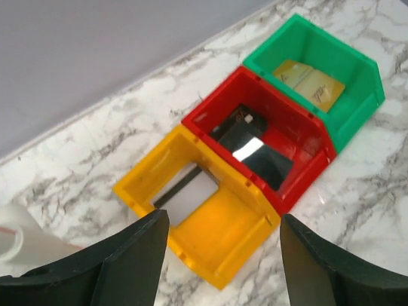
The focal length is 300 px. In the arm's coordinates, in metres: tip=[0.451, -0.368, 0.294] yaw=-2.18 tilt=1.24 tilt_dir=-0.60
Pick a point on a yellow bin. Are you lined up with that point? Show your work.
Yellow bin: pixel (137, 189)
Spot straight below the gripper: (233, 266)
Offset right in the picture ≈ -0.125 m
Offset up in the picture ≈ 0.097 m
Picture right, in the arm's axes = (cos(yaw), sin(yaw)) = (cos(-2.18), sin(-2.18)) = (-0.572, -0.820)
Picture up, in the arm's axes = (-sin(yaw), cos(yaw)) = (0.820, -0.572)
Move = offset right · picture right + offset up · picture up = -0.125 · (-0.572, -0.820) + 0.097 · (0.820, -0.572) = (0.151, 0.047) m
Goal = tip + move = (0.451, -0.368) + (0.151, 0.047) = (0.602, -0.321) m
Length of the move = √(0.151² + 0.047²) = 0.158 m
Lined up (within 0.02 m)? 0.158 ≥ 0.02, so no
